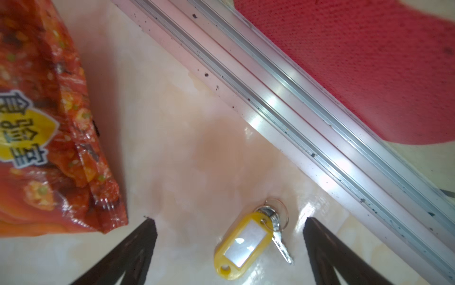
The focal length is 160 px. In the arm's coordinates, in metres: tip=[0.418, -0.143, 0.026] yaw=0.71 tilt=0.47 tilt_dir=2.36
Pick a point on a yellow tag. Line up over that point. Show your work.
Yellow tag: at (248, 239)
Where the gripper would land: (229, 215)
Error right in the image ≈ 0.013 m
Error up in the image ≈ -0.015 m
Image right, in the arm's axes = (cos(yaw), sin(yaw)) = (cos(0.71), sin(0.71)) = (0.758, 0.652)
Image up, in the arm's axes = (-sin(yaw), cos(yaw)) = (-0.652, 0.758)
Move = error right * image right + error up * image up = 0.013 * (0.758, 0.652) + (-0.015) * (-0.652, 0.758) = (0.020, -0.003) m
New position = tip + move = (0.418, -0.143) + (0.020, -0.003) = (0.438, -0.146) m
Length of the move = sqrt(0.020^2 + (-0.003)^2) = 0.02022 m
Lined up to begin with (within 0.02 m)? 0.02022 >= 0.02, so no
